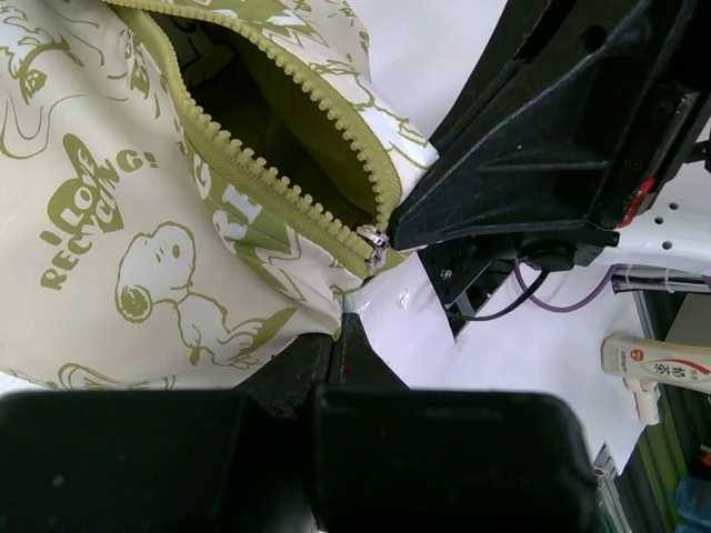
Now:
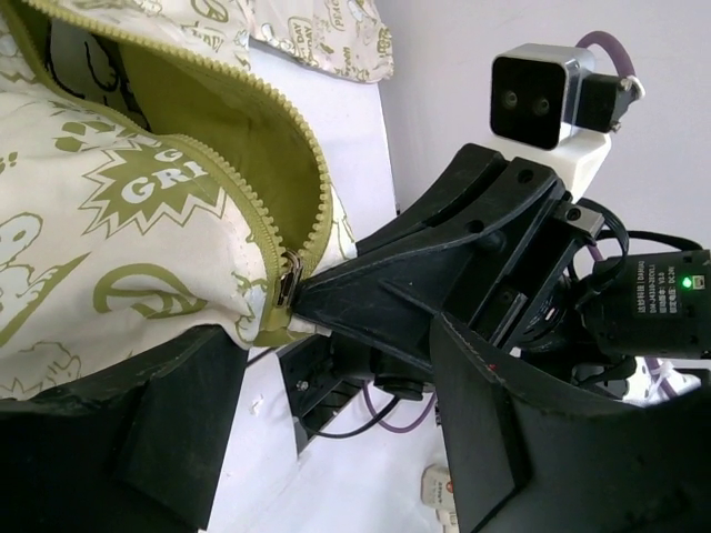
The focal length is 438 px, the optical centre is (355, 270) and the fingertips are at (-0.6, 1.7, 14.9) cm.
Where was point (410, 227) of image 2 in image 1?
[497, 76]
